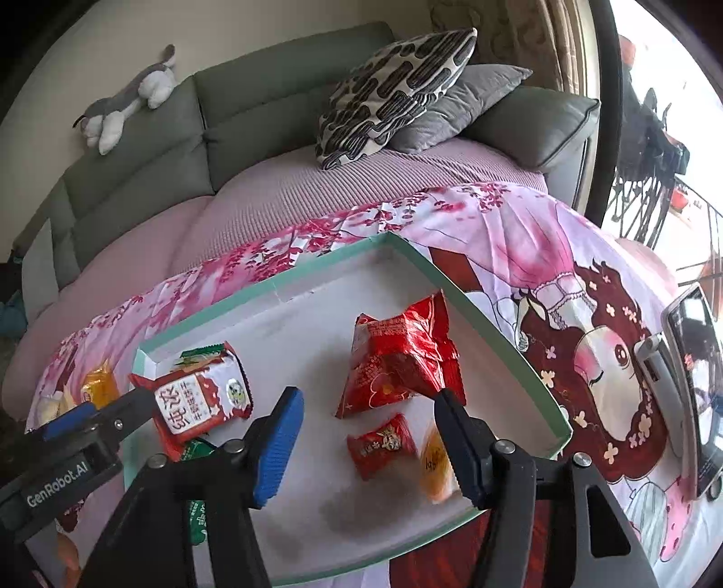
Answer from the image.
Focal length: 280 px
(1) orange pack visible? Write 1 for yes and 0 for no.
Solution: 1
(2) Point to a small red pack, then give the depth in millimetres. (Use 'skip' if it's out of view.)
Solution: (382, 445), 144 mm
(3) Where in the image do you see a big red pack, and how far from the camera (in millimetres)? (Use 'skip' if it's out of view.)
Solution: (403, 362), 144 mm
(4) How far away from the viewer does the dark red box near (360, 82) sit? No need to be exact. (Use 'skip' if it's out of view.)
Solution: skip
(5) Would pixel (409, 509) be farther from the viewpoint than the red-and-white milk snack pack? Write 1 for yes and 0 for no. (Use 'skip' if it's out of view.)
Solution: 0
(6) Tell me which of pixel (386, 86) and pixel (457, 425) sits nearer to the lens.
Solution: pixel (457, 425)
(7) What's nearer the camera in this picture, pixel (558, 196) or pixel (225, 236)?
Solution: pixel (225, 236)
